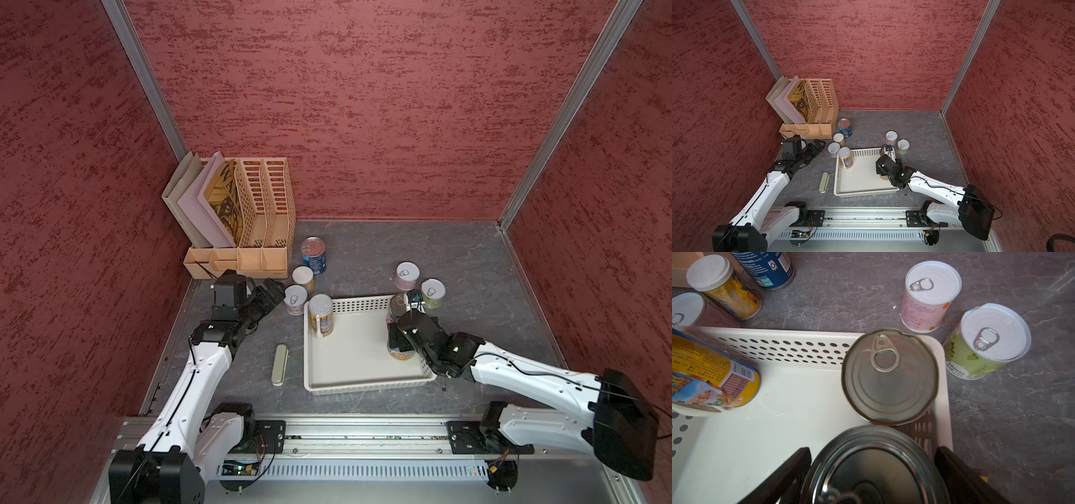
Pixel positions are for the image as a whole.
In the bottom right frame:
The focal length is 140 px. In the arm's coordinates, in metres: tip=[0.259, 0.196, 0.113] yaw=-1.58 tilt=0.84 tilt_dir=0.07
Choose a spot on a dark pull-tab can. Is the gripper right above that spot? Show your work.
Dark pull-tab can: pixel (889, 376)
Where the gripper would land: (878, 445)
Gap right in the image ~ 0.014 m
Gap up in the image ~ 0.052 m
Image right, in the arm's axes = (cos(yaw), sin(yaw)) = (cos(-1.58), sin(-1.58)) = (-0.009, -1.000)
Image up, in the arm's axes = (-sin(yaw), cos(yaw)) = (1.000, -0.009)
Move = gap right * image right + gap up * image up = 0.014 * (-0.009, -1.000) + 0.052 * (1.000, -0.009) = (0.052, -0.014) m
Target = tip + move = (0.259, 0.196) + (0.052, -0.014) = (0.311, 0.182) m
Distance to move = sqrt(0.052**2 + (-0.014)**2) = 0.054 m
Lined up (within 0.02 m)? 0.054 >= 0.02, so no
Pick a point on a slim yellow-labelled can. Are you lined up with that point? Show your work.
Slim yellow-labelled can: pixel (705, 374)
Where the gripper would land: (878, 445)
Gap right in the image ~ -0.196 m
Gap up in the image ~ 0.071 m
Image right, in the arm's axes = (cos(yaw), sin(yaw)) = (cos(-1.58), sin(-1.58)) = (-0.009, -1.000)
Image up, in the arm's axes = (-sin(yaw), cos(yaw)) = (1.000, -0.009)
Move = gap right * image right + gap up * image up = -0.196 * (-0.009, -1.000) + 0.071 * (1.000, -0.009) = (0.073, 0.195) m
Target = tip + move = (0.259, 0.196) + (0.073, 0.195) = (0.332, 0.391) m
Distance to move = sqrt(0.073**2 + 0.195**2) = 0.208 m
Lined up (within 0.02 m)? 0.208 >= 0.02, so no
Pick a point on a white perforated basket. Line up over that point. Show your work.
White perforated basket: pixel (781, 348)
Where the gripper would land: (878, 445)
Gap right in the image ~ -0.123 m
Gap up in the image ~ 0.111 m
Image right, in the arm's axes = (cos(yaw), sin(yaw)) = (cos(-1.58), sin(-1.58)) = (-0.009, -1.000)
Image up, in the arm's axes = (-sin(yaw), cos(yaw)) = (1.000, -0.009)
Move = gap right * image right + gap up * image up = -0.123 * (-0.009, -1.000) + 0.111 * (1.000, -0.009) = (0.112, 0.122) m
Target = tip + move = (0.259, 0.196) + (0.112, 0.122) = (0.371, 0.318) m
Distance to move = sqrt(0.112**2 + 0.122**2) = 0.166 m
Lined up before moving (within 0.02 m)? 0.166 >= 0.02, so no
